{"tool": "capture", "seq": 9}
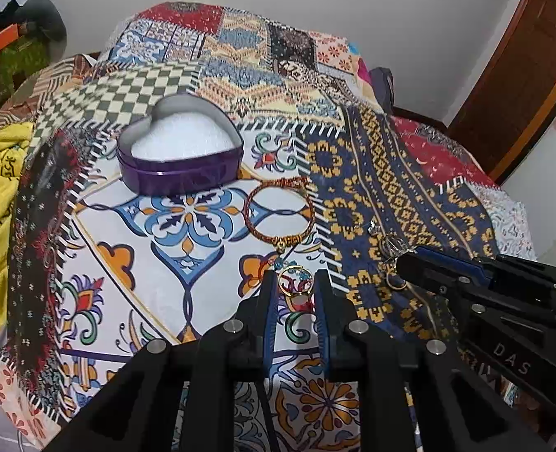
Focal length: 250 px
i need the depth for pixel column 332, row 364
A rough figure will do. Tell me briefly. 7 cm.
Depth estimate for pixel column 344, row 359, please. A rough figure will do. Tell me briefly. About 7 cm from the camera.
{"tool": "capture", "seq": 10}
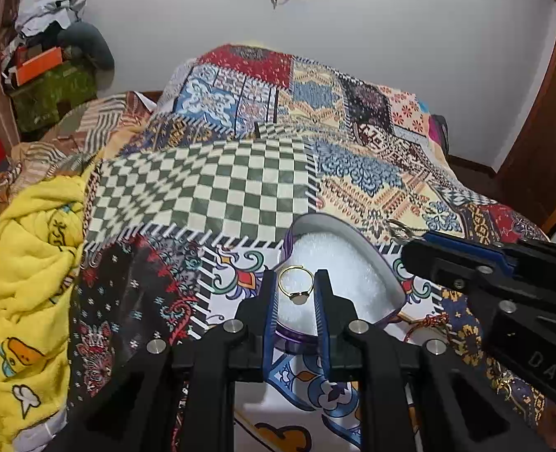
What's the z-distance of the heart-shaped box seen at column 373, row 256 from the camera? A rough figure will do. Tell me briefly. It's about 18 cm away.
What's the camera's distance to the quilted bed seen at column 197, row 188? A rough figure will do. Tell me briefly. About 21 cm from the camera.
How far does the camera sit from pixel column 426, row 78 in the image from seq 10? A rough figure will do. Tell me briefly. Somewhere near 116 cm.
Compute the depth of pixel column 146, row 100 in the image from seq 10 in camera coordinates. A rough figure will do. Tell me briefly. The camera is 71 cm from pixel column 146, row 100 in the image from seq 10.
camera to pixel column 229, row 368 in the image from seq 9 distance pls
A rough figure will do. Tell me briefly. Maybe 7 cm.
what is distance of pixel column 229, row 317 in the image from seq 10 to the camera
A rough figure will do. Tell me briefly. Around 16 cm.
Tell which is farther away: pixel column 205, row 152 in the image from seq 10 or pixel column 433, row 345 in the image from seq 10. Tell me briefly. Looks like pixel column 205, row 152 in the image from seq 10.
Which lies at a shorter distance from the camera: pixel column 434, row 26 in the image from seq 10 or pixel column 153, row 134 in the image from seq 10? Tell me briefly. Pixel column 153, row 134 in the image from seq 10 sits closer.
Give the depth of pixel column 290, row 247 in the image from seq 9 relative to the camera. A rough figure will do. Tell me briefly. Somewhere near 18 cm.
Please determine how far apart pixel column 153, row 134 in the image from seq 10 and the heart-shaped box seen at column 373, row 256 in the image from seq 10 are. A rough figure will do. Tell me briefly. About 39 cm, straight-line.
